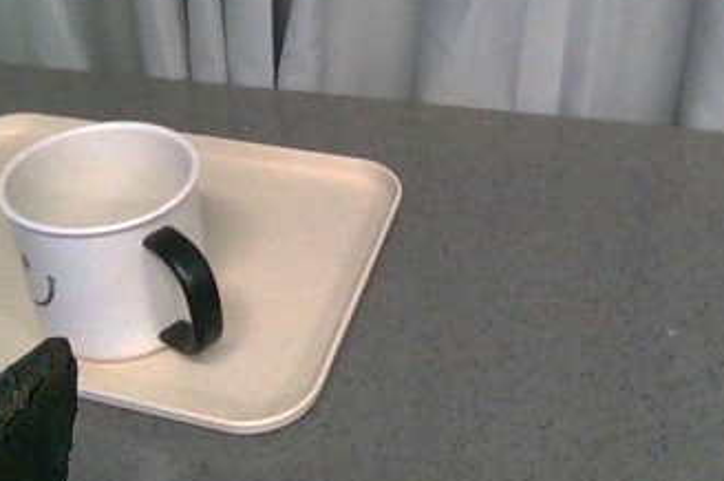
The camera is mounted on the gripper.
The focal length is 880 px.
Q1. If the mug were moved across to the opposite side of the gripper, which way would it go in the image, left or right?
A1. right

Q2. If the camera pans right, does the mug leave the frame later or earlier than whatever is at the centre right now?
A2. earlier

